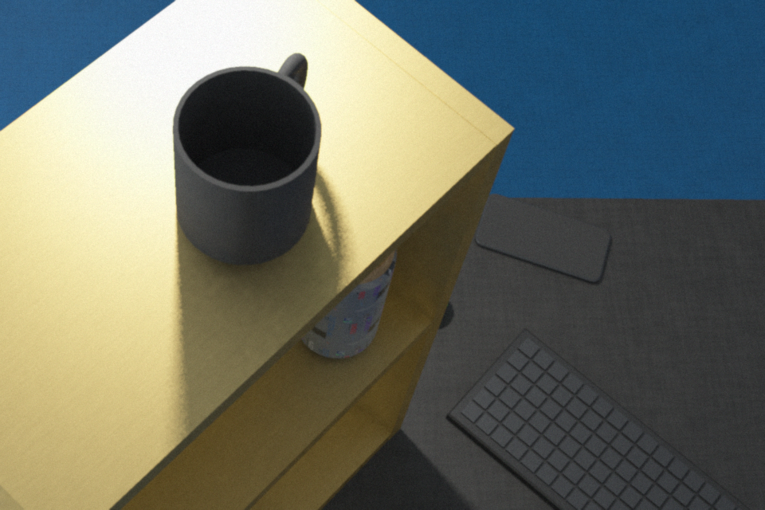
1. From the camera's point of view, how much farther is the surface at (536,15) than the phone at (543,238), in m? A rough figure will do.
1.3 metres
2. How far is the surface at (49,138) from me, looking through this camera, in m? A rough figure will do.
0.8 metres
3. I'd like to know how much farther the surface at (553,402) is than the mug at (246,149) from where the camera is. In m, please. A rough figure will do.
0.5 metres
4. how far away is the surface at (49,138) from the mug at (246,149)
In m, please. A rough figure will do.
0.1 metres
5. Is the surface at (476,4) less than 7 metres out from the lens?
Yes
